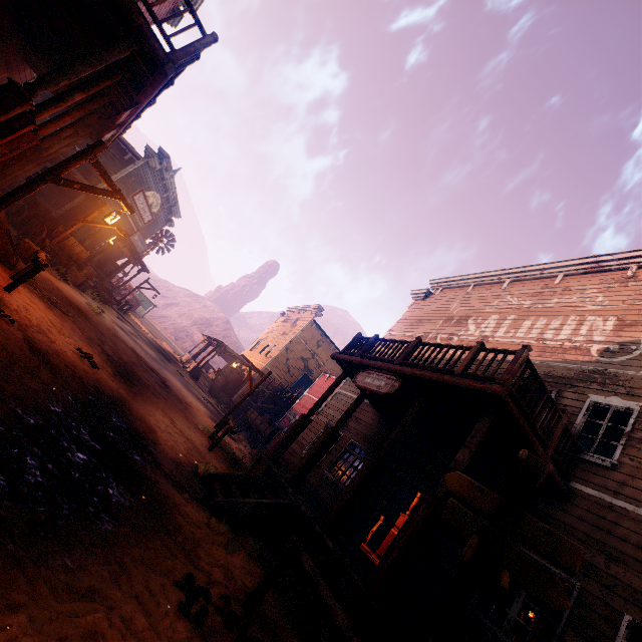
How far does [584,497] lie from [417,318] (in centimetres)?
1029

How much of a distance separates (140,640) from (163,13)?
21431 mm

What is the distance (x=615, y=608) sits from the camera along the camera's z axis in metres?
5.06

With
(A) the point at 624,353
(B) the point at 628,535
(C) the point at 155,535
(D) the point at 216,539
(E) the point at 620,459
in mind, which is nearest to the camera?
(C) the point at 155,535

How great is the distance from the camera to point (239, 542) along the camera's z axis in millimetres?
5492

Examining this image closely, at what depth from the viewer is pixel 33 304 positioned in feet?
23.7

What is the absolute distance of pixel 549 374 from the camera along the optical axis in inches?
352

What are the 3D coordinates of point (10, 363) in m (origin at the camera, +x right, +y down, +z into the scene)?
(-4.10, 0.56, 4.24)

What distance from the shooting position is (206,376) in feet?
86.1

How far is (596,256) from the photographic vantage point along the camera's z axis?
10.9 metres

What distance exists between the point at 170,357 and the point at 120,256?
9.53 m

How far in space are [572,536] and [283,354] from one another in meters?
24.7

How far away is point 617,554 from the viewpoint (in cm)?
551

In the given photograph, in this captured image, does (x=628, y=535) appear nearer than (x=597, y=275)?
Yes

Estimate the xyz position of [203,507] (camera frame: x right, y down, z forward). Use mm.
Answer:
(-2028, 3202, 5523)

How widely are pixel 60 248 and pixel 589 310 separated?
63.3 ft

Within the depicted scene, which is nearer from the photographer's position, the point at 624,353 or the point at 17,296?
the point at 17,296

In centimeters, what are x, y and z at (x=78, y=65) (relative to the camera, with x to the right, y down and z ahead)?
(-384, -405, 509)

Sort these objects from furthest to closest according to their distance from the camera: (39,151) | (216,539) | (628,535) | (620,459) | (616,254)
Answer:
(616,254) > (39,151) > (620,459) > (628,535) > (216,539)

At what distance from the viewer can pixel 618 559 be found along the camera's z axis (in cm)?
546

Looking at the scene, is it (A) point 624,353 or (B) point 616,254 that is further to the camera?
(B) point 616,254

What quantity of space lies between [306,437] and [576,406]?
9804 mm

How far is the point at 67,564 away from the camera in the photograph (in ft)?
7.91
